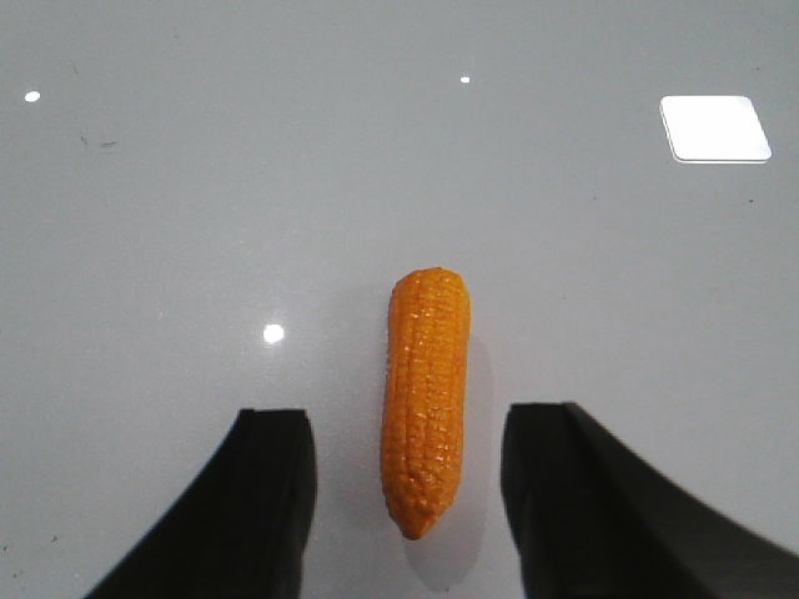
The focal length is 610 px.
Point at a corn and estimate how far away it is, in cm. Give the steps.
Pixel: (428, 311)
Edge pixels: (416, 538), (432, 268)
Span in pixels = √((432 - 416)² + (538 - 268)²) = 270 px
Real span ≈ 13.5 cm
Depth = focal length × real span / span in pixels = 610 × 13.5 / 270 = 30.5 cm
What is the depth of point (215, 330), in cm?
36.1
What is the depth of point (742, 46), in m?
0.494
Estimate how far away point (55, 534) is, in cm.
29.9
